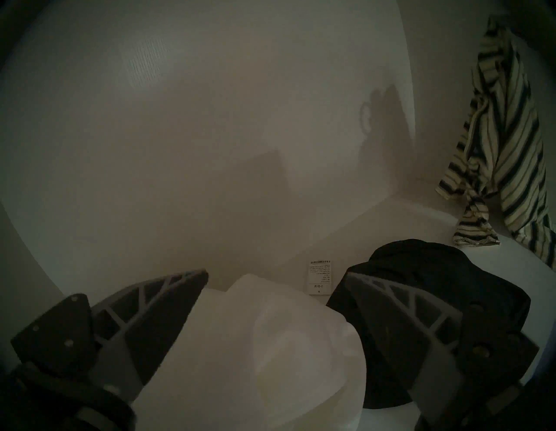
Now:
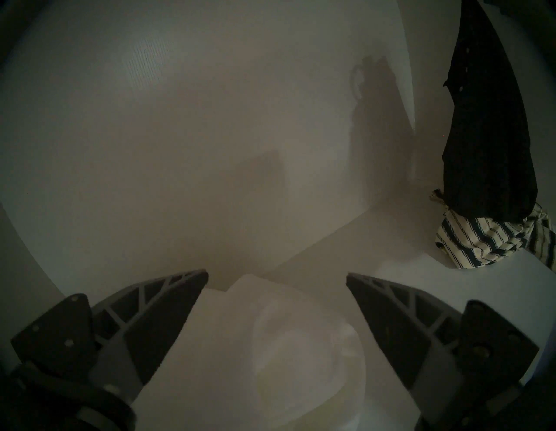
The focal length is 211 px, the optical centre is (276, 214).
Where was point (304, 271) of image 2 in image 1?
[305, 270]
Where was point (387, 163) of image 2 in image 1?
[388, 161]
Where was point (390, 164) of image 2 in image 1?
[392, 163]
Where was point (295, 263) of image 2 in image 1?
[297, 262]
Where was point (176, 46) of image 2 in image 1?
[176, 46]
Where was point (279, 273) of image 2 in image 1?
[280, 272]
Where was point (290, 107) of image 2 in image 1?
[291, 106]
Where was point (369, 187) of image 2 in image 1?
[370, 186]
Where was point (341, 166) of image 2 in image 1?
[342, 165]
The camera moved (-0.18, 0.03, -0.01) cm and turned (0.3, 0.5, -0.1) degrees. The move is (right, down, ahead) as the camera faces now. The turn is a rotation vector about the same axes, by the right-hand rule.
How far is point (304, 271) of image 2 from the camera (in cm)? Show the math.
In image 1: (305, 270)
Lens distortion: small
With the camera's turn undone = (305, 270) rotated by (-0.3, -0.5, 0.1) degrees = (303, 271)
Shift in x = 303 - 304 = -1 px, too small to triangulate
Depth ≈ 48.6 cm
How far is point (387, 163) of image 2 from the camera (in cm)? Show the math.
In image 1: (388, 161)
Lens distortion: small
With the camera's turn undone = (388, 161) rotated by (-0.3, -0.5, 0.1) degrees = (386, 163)
Shift in x = 386 - 387 = -1 px, too small to triangulate
Depth ≈ 59.1 cm
